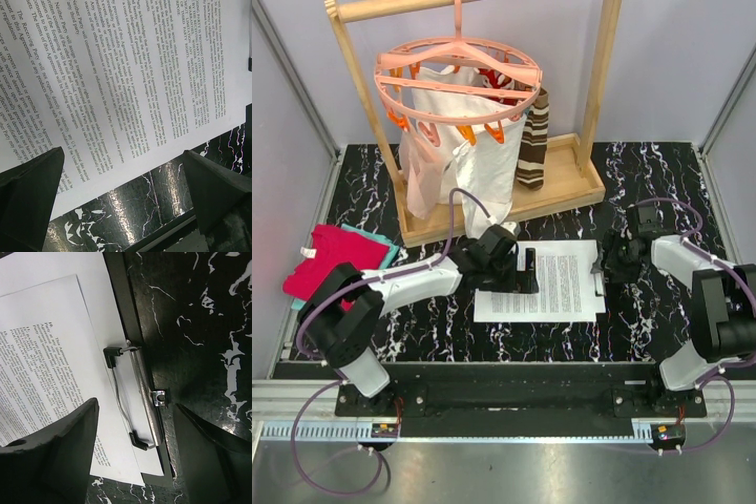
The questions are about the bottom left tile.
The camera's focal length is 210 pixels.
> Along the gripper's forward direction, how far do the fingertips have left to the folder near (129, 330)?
34mm
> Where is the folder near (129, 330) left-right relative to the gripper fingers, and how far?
left: 2mm
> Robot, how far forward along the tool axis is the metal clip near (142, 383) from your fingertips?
18mm
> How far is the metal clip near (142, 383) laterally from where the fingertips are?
right: 6mm
